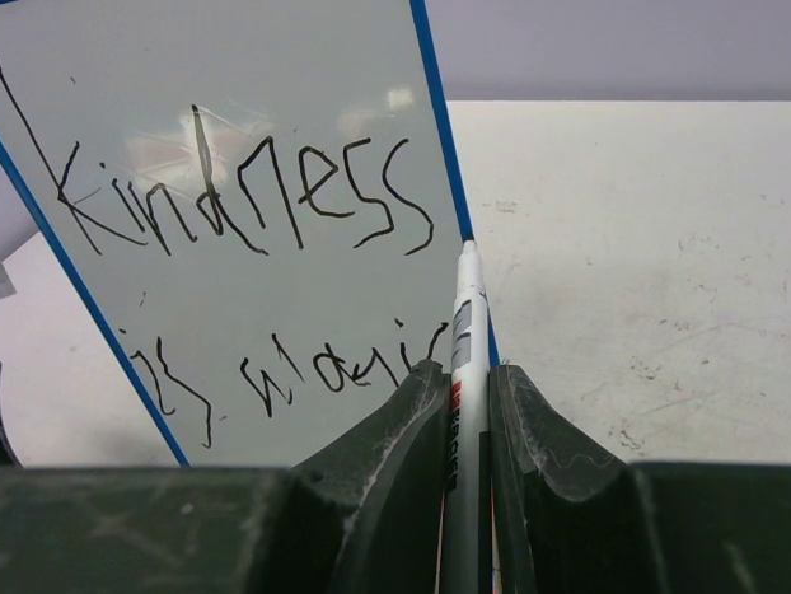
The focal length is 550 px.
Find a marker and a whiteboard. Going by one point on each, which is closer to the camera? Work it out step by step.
Marker: pixel (466, 514), depth ≈ 10.4 cm
Whiteboard: pixel (219, 136), depth ≈ 25.0 cm
Comparison: 10.4 < 25.0
Closer to the camera: marker
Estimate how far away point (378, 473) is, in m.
0.072
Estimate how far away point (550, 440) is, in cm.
8.7
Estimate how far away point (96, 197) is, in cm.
26.4
